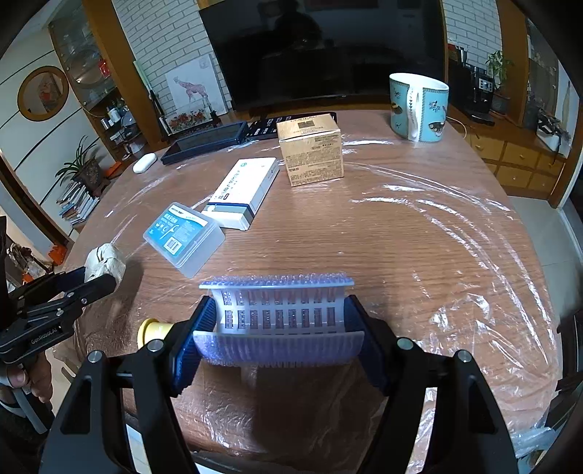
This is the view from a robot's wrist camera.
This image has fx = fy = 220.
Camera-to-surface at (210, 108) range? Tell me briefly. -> It's 119.2 cm away.
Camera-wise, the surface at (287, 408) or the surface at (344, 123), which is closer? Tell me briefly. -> I'd say the surface at (287, 408).
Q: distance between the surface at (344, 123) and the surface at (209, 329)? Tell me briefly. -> Looks like 32.5 cm.
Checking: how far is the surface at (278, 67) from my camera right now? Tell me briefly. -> Maybe 88.7 cm.
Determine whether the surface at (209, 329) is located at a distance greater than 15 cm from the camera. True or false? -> False.
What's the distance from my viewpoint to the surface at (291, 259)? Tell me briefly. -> Roughly 17.7 cm.
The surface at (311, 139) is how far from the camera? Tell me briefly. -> Close to 18.3 cm.
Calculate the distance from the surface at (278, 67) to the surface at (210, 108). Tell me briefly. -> Just about 53.5 cm.
